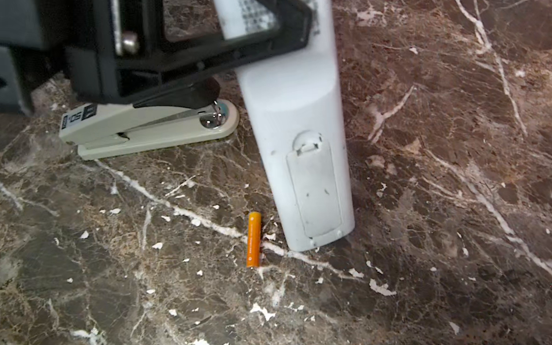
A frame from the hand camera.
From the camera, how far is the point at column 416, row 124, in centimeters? 27.7 cm
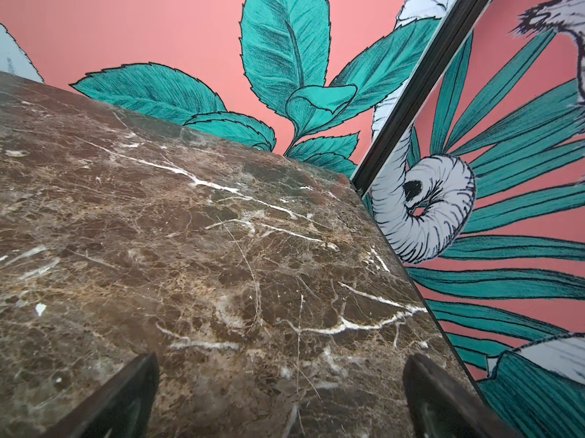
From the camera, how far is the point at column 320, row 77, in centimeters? 44.1 cm
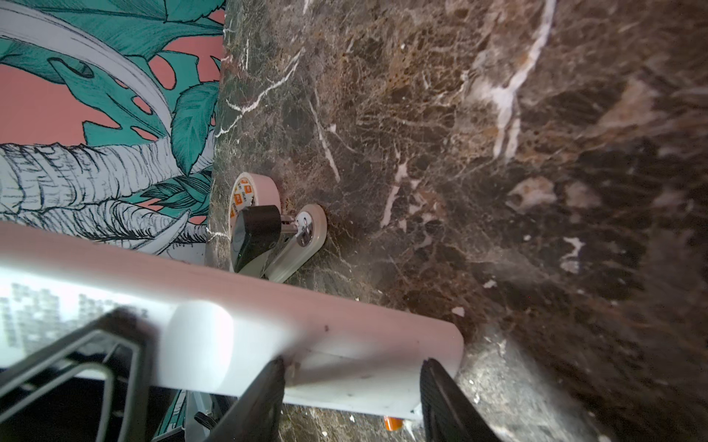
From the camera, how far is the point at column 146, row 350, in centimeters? 7.8 cm
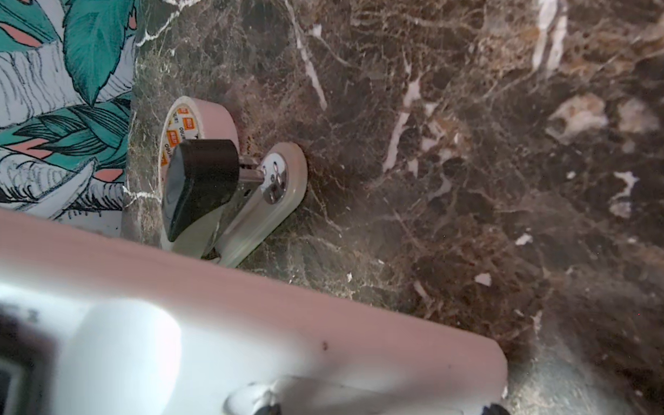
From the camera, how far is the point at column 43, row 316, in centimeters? 7.8 cm
